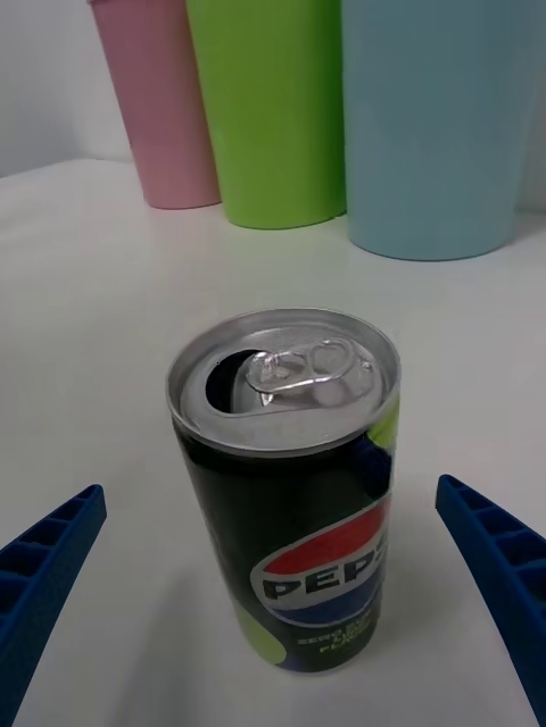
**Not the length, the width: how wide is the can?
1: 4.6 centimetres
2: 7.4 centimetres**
1

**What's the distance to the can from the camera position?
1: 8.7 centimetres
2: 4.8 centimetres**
1

